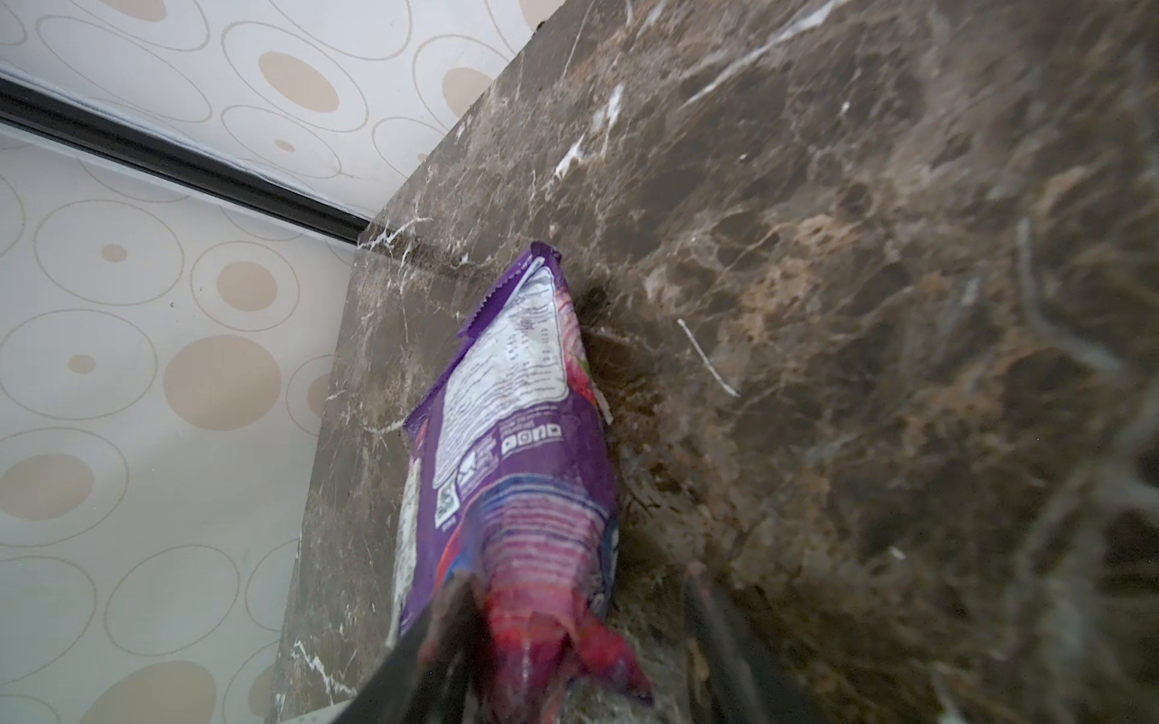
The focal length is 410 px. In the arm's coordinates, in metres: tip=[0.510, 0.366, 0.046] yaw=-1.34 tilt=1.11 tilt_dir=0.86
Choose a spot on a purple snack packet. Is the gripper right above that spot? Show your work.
Purple snack packet: pixel (509, 496)
Where the gripper would land: (574, 589)
Offset right in the picture ≈ -0.005 m
Offset up in the picture ≈ 0.020 m
Picture right, in the arm's axes = (cos(yaw), sin(yaw)) = (cos(-1.34), sin(-1.34)) = (0.229, -0.973)
Picture up, in the arm's axes = (-sin(yaw), cos(yaw)) = (0.973, 0.229)
Move = offset right * picture right + offset up * picture up = -0.005 * (0.229, -0.973) + 0.020 * (0.973, 0.229) = (0.018, 0.009) m
New position = tip + move = (0.510, 0.366) + (0.018, 0.009) = (0.528, 0.375) m
Length of the move = sqrt(0.018^2 + 0.009^2) = 0.02012 m
Lined up (within 0.02 m)? 0.02012 >= 0.02, so no
